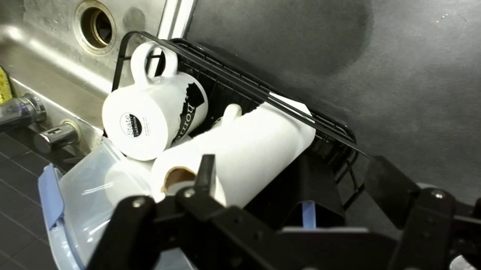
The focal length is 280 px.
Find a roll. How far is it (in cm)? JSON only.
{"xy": [261, 141], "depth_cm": 23.2}
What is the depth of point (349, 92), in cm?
36.6
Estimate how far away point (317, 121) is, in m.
0.32
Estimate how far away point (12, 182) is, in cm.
55.1
